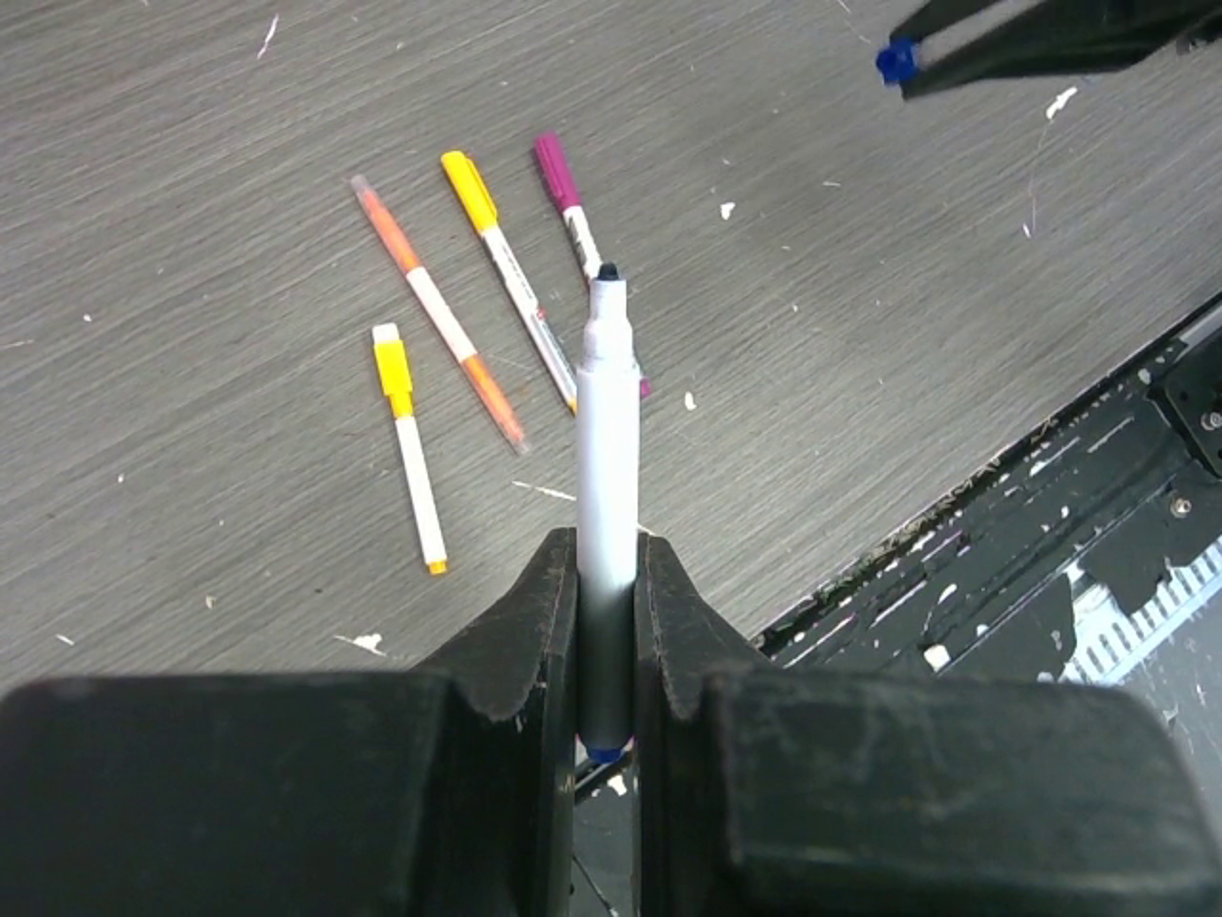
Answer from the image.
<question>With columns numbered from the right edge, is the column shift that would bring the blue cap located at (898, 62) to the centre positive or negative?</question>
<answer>positive</answer>
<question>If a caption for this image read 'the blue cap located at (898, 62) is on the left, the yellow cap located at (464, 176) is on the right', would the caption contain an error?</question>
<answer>yes</answer>
